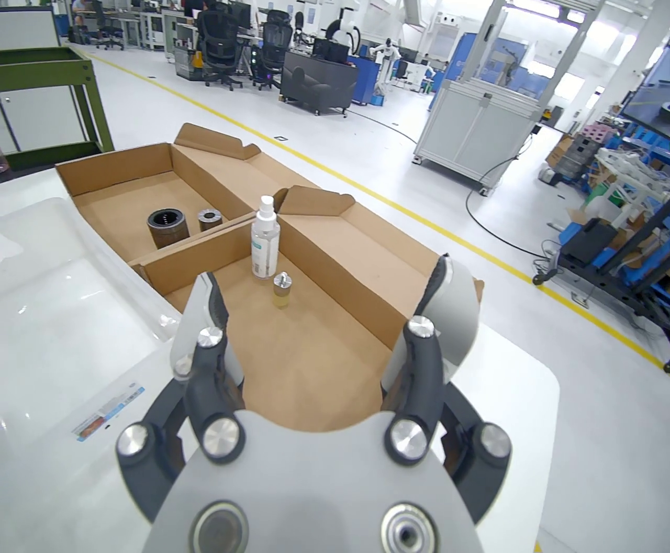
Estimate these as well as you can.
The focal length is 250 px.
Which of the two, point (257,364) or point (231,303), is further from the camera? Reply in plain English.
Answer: Between point (257,364) and point (231,303), the greater distance from the camera belongs to point (231,303).
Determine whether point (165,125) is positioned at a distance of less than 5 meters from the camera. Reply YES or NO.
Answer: YES
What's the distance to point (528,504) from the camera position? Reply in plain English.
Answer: The depth of point (528,504) is 0.26 meters.
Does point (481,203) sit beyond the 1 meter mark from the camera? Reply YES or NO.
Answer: YES
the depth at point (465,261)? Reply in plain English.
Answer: Measured from the camera, point (465,261) is 1.67 meters away.
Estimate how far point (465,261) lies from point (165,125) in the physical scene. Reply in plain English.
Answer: The straight-line distance between point (165,125) and point (465,261) is 2.73 meters.
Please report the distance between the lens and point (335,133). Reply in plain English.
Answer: The depth at point (335,133) is 3.03 meters.
